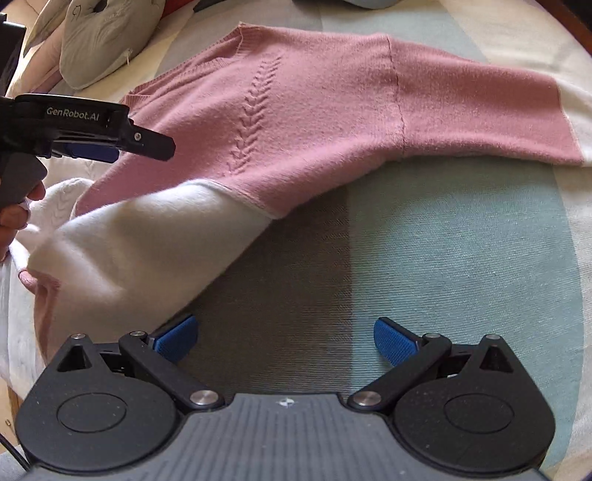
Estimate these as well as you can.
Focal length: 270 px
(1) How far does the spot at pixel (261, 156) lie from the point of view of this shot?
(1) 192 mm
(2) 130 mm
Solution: (1)
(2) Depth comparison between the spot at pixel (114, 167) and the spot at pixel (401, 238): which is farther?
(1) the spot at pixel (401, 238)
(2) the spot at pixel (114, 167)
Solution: (2)
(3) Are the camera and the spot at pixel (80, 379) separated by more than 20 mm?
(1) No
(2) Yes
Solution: (2)
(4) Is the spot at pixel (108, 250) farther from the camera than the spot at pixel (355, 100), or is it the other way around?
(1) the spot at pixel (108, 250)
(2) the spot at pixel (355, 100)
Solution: (2)
